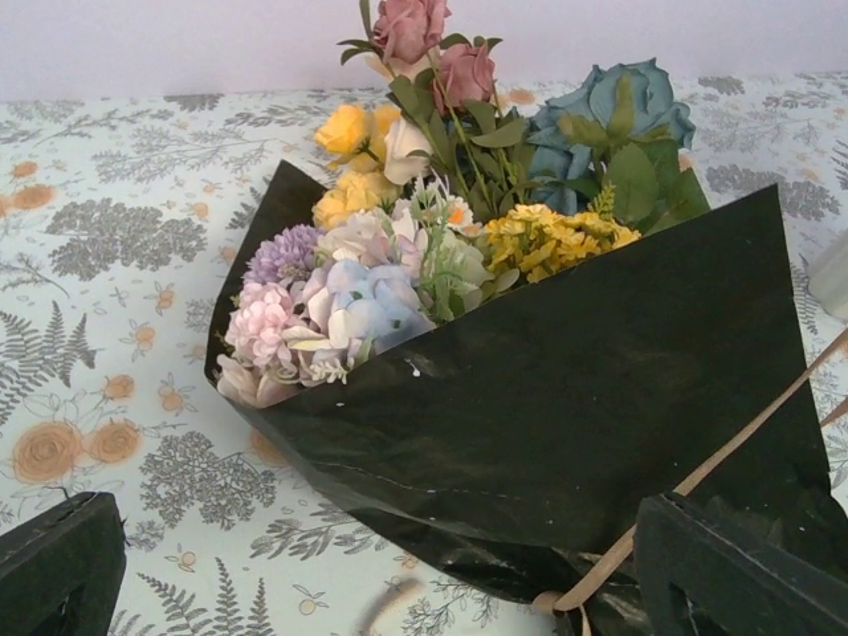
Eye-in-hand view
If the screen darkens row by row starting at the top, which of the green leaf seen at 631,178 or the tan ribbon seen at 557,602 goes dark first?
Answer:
The green leaf.
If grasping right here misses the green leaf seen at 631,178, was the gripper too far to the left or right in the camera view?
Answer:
Left.
